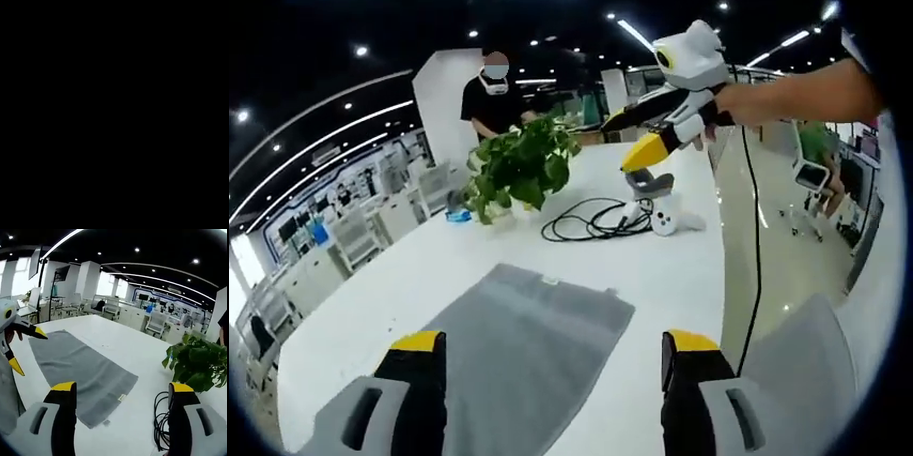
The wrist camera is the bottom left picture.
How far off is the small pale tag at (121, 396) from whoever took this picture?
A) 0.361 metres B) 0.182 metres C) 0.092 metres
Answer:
A
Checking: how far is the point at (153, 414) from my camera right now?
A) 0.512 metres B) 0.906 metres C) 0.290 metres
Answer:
C
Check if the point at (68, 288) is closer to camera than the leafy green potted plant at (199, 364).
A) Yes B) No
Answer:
B
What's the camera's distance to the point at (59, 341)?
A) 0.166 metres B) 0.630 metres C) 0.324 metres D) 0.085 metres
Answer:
B
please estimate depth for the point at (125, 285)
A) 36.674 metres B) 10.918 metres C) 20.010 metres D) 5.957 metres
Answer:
D
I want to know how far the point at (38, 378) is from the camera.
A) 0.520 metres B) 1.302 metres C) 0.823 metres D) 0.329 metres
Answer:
D
